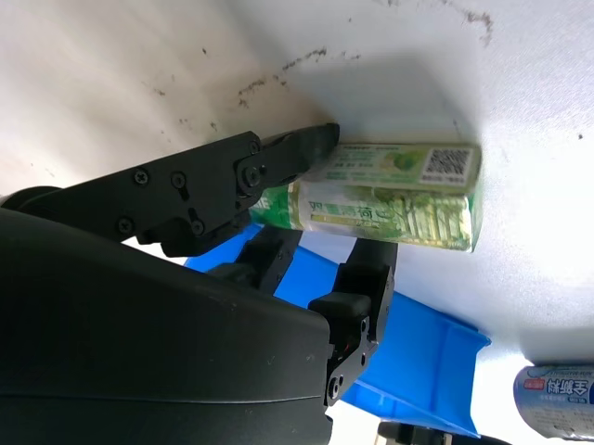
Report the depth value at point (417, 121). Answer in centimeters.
14
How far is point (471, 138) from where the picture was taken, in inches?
5
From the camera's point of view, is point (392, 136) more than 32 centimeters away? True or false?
false
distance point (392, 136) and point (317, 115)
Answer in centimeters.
3
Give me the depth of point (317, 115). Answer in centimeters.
16
